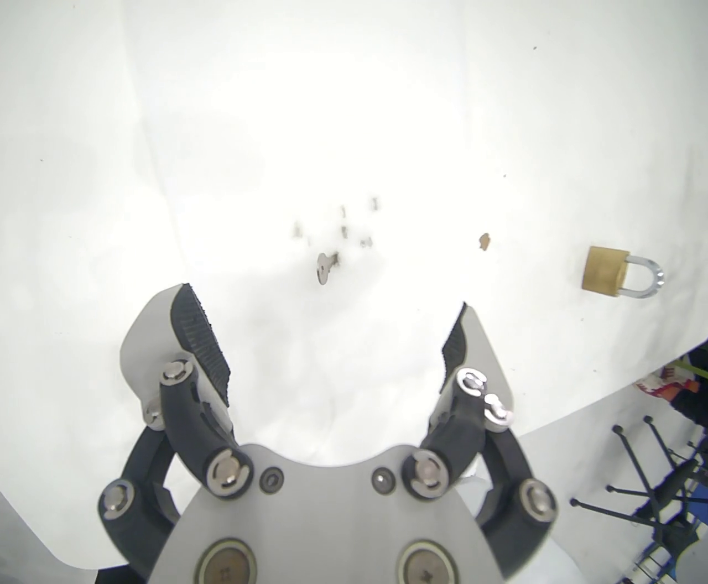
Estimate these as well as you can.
Query: Determine whether the bench located at (387, 111) is positioned at a distance of less than 120mm from the camera.
Result: No
Query: Say which is more distant from the camera: the surface at (234, 359) or the surface at (614, 155).
Result: The surface at (614, 155)
Query: Depth estimate for the surface at (431, 115), please.
Result: 176mm
